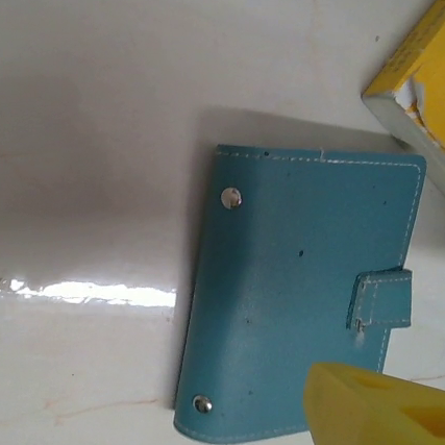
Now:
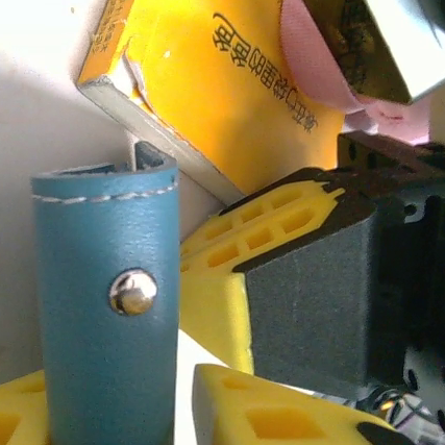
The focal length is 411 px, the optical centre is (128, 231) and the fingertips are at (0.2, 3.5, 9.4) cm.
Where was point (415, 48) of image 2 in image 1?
out of view
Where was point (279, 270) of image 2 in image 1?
out of view
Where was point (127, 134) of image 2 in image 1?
[393, 141]
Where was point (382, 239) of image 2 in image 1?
out of view
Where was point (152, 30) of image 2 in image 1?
out of view
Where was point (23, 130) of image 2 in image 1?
[311, 122]
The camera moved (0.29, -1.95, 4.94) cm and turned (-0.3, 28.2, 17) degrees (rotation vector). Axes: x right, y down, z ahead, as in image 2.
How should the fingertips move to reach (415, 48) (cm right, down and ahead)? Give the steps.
Match in image 1: out of view, so can't triangulate
Depth by eye ≈ 9.8 cm
Right of the camera = (x − centre x) × depth / focal length = (415 − 128) × 9.8 / 411 = 6.8 cm
Down from the camera = (y − centre y) × depth / focal length = (48 − 231) × 9.8 / 411 = -4.4 cm
From the fingertips = (right, down, depth) − fingertips = (6.8, -4.4, 9.8) − (0.2, 3.5, 9.4) = (6.6, -7.9, 0.4) cm
Between the fingers? no
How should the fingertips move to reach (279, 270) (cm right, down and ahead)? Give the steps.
Match in image 1: out of view, so can't triangulate
Depth by eye ≈ 10.8 cm
Right of the camera = (x − centre x) × depth / focal length = (279 − 128) × 10.8 / 411 = 4.0 cm
Down from the camera = (y − centre y) × depth / focal length = (270 − 231) × 10.8 / 411 = 1.0 cm
From the fingertips = (right, down, depth) − fingertips = (4.0, 1.0, 10.8) − (0.2, 3.5, 9.4) = (3.8, -2.5, 1.4) cm
Between the fingers? no
